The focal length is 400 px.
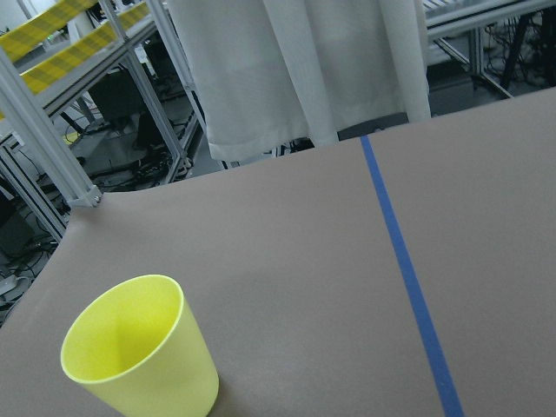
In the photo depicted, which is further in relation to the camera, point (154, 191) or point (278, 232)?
point (154, 191)

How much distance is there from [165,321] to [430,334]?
18.2cm

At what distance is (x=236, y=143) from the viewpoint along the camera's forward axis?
1.13 meters

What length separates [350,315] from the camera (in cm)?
30.5

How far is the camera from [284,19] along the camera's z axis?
88.6 cm

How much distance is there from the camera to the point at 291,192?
1.527 feet

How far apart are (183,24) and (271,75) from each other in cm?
24.4

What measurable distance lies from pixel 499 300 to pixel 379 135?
278 millimetres

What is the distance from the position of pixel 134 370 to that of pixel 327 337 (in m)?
0.14

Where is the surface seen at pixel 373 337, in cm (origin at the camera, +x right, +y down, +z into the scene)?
(6.7, 9.0, 28.5)

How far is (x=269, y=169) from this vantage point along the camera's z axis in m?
0.52

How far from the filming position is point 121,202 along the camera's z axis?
55.7cm

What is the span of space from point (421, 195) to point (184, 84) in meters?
0.84

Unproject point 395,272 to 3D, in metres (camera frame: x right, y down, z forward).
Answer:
(0.095, 0.050, 0.325)

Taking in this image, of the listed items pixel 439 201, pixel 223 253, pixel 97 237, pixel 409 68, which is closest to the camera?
pixel 439 201

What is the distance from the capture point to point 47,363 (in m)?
0.36

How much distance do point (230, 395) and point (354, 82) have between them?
0.94 metres

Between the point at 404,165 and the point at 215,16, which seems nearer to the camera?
the point at 404,165

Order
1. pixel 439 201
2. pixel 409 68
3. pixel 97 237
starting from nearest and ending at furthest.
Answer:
1. pixel 439 201
2. pixel 97 237
3. pixel 409 68

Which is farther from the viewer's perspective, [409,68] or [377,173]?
[409,68]

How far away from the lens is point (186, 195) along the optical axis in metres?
0.53

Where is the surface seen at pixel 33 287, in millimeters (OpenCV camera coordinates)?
(-280, 89, 460)

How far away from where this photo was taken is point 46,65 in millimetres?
1521
